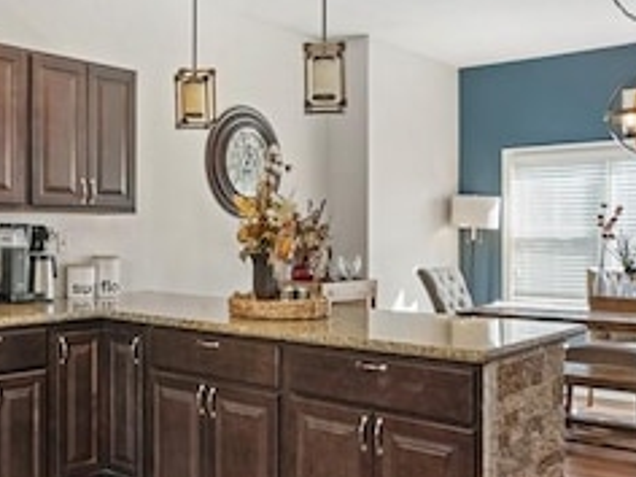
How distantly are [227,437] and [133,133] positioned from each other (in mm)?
1837

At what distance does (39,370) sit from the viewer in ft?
11.7

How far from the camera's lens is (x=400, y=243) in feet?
21.9

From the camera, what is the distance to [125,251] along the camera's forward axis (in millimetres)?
4736

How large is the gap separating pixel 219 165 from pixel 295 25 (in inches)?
50.8

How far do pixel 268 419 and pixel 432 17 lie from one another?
3.57m

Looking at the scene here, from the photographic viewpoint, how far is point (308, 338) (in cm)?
297

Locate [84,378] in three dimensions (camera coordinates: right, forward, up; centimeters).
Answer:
(-109, 375, -65)

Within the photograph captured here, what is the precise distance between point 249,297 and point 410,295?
347cm

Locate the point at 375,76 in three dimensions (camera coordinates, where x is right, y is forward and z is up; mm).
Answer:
(420, 6415, 1248)

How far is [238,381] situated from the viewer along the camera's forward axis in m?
3.27

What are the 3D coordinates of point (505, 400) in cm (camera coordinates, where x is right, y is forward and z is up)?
(59, 273, -52)

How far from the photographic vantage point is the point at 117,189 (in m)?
4.25

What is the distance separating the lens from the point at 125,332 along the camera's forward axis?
3.73 meters

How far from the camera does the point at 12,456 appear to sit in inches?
136

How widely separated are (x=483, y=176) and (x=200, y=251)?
123 inches

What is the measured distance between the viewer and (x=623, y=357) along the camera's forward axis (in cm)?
520
